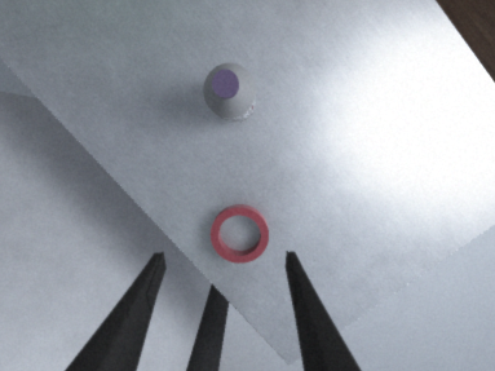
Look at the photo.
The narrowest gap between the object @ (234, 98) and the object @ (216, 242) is 14.5 centimeters.
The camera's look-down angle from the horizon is 80°.
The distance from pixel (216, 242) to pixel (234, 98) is 26.5 centimeters.
